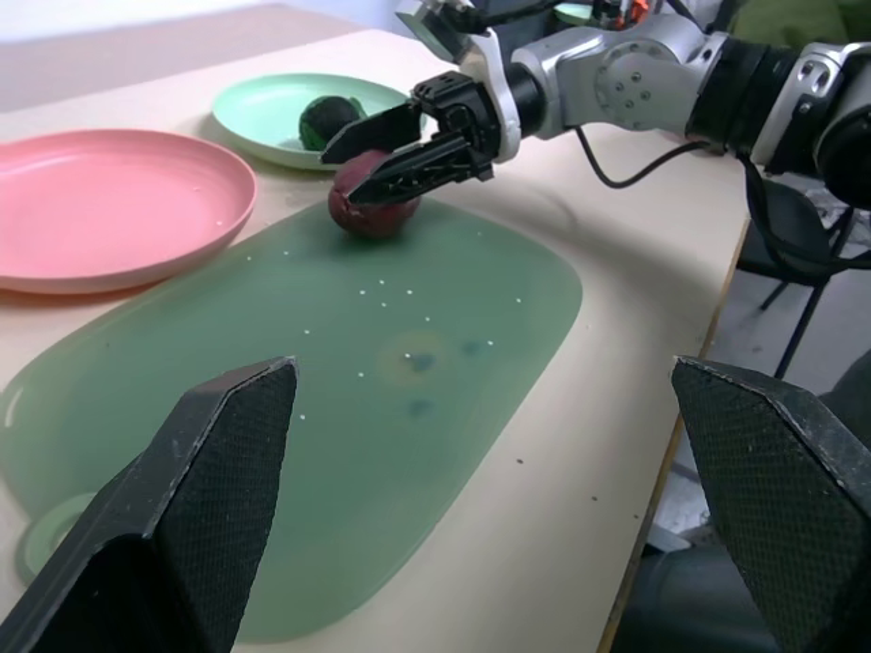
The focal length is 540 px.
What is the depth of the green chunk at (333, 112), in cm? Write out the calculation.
Physical span ≈ 5.2 cm
Edges: (300, 139), (352, 97)
Apparent span = √((352 − 300)² + (139 − 97)²) = 67 px
Distance from the camera = focal length × physical span ÷ apparent span = 540 × 5.2 ÷ 67 = 41.9 cm
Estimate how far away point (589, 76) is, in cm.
33.8
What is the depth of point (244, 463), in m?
0.076
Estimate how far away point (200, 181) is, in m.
0.395
